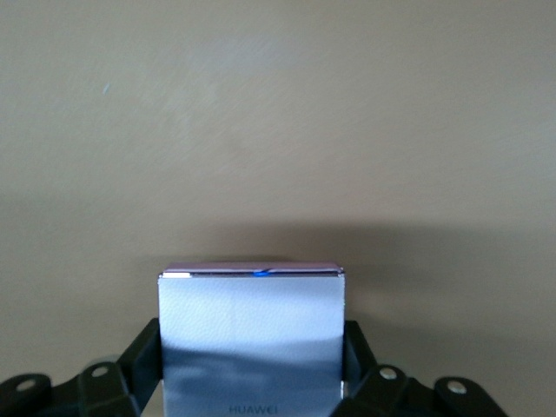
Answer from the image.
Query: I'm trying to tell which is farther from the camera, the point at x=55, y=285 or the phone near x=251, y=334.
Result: point at x=55, y=285
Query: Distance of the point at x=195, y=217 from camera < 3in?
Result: no
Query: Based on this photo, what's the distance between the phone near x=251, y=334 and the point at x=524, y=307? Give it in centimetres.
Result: 14.0
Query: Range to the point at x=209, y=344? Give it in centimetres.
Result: 13.4
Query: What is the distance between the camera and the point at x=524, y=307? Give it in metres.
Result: 0.169
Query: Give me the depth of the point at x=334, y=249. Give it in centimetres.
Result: 16.8
